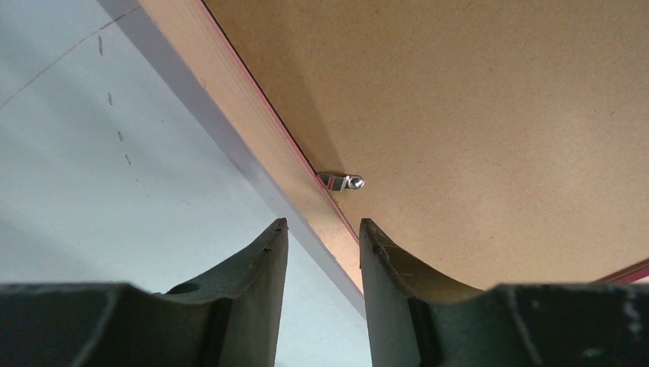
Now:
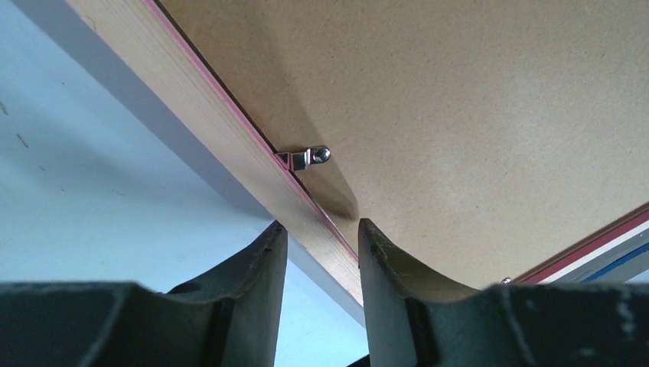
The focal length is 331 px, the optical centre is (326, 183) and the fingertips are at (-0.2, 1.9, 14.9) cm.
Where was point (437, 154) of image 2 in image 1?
[454, 189]
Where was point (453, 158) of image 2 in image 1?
[469, 193]
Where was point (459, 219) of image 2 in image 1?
[474, 246]
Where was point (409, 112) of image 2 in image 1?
[431, 153]
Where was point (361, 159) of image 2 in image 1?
[388, 189]
